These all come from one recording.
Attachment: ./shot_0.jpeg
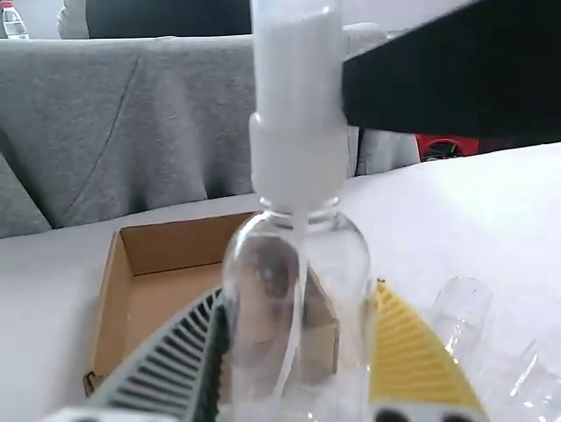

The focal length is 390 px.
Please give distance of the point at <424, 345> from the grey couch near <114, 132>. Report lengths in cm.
38.5 cm
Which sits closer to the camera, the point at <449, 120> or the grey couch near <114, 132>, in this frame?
The point at <449, 120>
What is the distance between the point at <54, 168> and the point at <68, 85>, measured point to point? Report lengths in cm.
9.4 cm
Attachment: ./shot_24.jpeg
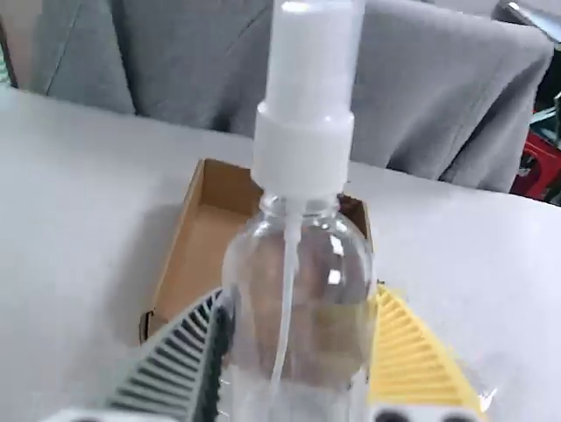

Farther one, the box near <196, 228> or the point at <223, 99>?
The point at <223, 99>
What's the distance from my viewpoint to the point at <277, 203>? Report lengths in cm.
9.0 cm
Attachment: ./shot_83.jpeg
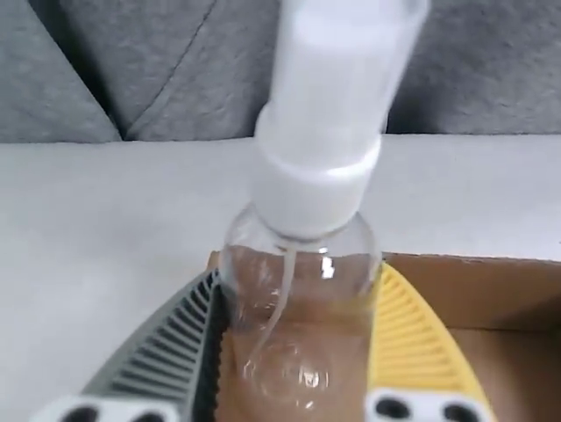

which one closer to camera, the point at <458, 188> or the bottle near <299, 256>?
The bottle near <299, 256>
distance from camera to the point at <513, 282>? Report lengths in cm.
15.5 cm
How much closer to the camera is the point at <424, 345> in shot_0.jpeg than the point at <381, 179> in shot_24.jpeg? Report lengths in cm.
38.5 cm
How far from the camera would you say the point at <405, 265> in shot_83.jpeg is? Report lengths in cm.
15.4 cm
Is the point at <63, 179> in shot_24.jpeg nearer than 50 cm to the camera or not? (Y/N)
Y
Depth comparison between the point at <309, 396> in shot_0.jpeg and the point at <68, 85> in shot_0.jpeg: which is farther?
The point at <68, 85> in shot_0.jpeg
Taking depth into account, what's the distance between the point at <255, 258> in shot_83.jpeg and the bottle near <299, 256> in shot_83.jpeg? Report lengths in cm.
1.2 cm
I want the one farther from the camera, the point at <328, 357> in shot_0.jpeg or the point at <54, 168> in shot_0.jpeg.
The point at <54, 168> in shot_0.jpeg
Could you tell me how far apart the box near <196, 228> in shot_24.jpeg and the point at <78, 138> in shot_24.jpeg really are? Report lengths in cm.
16.4 cm
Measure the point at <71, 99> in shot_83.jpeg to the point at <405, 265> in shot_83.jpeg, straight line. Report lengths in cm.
21.1 cm
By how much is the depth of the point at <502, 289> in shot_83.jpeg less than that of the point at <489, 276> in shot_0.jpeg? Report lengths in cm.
20.2 cm
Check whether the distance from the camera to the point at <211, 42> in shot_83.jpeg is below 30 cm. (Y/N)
Y
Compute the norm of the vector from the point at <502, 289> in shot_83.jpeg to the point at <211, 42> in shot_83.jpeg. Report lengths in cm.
18.0 cm
